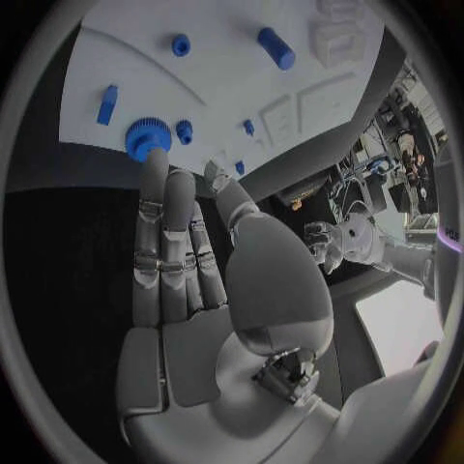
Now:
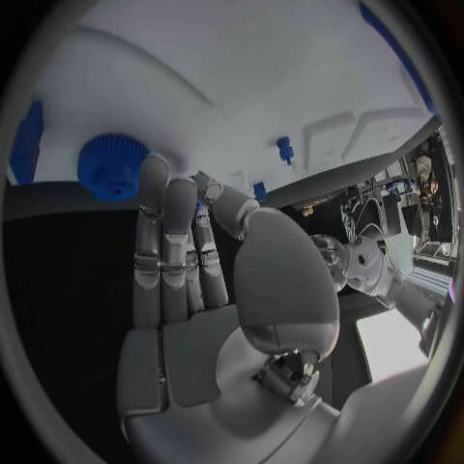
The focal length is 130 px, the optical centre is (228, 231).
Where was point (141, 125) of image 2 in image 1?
[166, 114]
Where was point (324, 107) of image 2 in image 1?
[267, 96]
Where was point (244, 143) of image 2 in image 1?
[222, 126]
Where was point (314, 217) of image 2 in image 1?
[303, 210]
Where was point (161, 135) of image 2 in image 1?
[176, 121]
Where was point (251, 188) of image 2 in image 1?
[234, 166]
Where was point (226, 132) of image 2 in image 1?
[211, 120]
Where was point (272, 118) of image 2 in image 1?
[236, 108]
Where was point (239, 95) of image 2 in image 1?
[216, 97]
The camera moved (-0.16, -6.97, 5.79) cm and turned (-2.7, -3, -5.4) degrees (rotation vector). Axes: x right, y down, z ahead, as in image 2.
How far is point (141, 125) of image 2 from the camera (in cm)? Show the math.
In image 1: (166, 114)
Lens distortion: too large to triangulate
Estimated depth: about 6.0 cm
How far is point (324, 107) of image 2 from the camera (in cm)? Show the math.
In image 1: (267, 96)
Lens distortion: too large to triangulate
Estimated depth: about 6.8 cm
